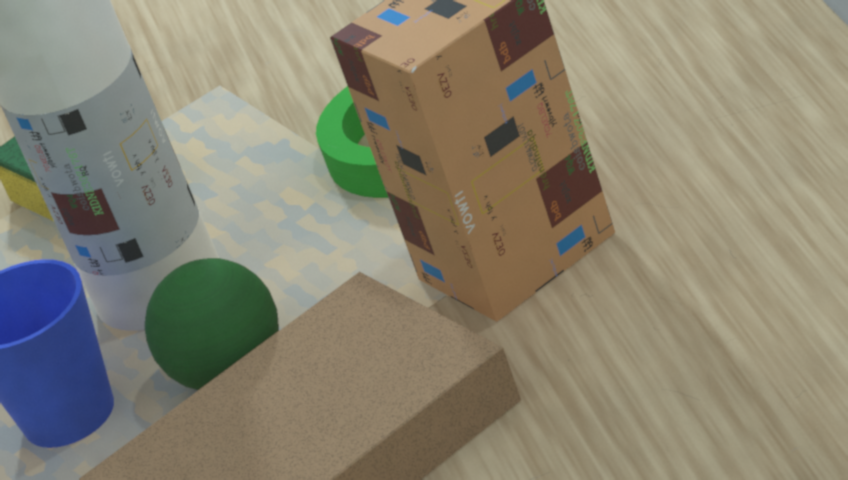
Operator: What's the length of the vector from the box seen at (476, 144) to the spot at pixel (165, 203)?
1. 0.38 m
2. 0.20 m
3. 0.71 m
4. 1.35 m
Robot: 2
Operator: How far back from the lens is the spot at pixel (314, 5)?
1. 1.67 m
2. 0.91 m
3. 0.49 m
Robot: 1
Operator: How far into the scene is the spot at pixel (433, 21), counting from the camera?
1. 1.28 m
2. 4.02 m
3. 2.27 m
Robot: 1
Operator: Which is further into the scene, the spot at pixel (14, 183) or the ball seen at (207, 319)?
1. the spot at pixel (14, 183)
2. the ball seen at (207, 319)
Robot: 1
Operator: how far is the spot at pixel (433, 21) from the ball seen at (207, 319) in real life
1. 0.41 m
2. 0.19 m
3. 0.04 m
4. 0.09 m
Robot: 2
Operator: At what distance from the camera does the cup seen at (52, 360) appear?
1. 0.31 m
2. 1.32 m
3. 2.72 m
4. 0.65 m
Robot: 2
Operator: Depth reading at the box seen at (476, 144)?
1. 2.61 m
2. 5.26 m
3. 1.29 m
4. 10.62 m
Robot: 3
